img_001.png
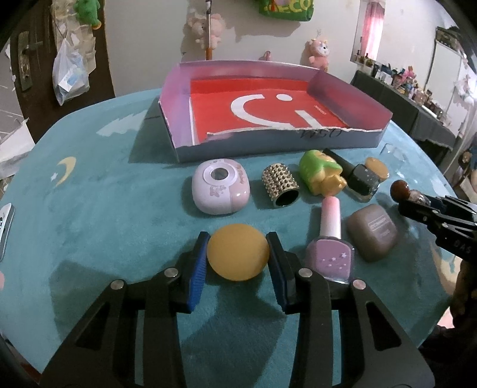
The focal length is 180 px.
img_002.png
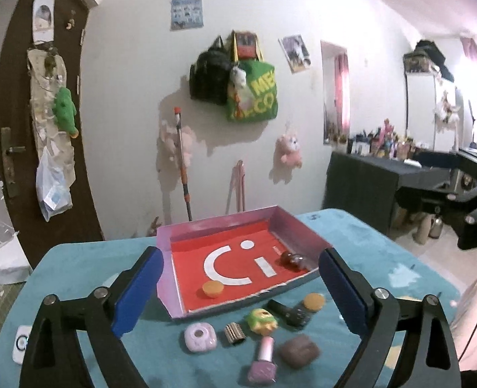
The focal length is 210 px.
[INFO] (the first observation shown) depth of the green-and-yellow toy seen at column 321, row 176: 142 mm.
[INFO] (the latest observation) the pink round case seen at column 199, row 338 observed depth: 232 mm.
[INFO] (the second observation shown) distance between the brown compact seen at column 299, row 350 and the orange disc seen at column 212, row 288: 182 mm.
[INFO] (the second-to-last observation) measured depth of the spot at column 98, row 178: 163 mm.
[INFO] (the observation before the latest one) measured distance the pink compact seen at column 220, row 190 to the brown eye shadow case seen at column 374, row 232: 128 mm.
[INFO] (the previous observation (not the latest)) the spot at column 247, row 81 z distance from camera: 315 mm.
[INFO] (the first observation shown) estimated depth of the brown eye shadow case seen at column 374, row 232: 115 mm.
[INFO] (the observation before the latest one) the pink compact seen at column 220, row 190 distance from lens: 132 mm.
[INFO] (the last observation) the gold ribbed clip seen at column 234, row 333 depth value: 241 mm.
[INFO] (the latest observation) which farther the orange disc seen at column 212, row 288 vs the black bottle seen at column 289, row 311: The orange disc.
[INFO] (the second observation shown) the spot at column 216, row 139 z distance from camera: 1286 mm.
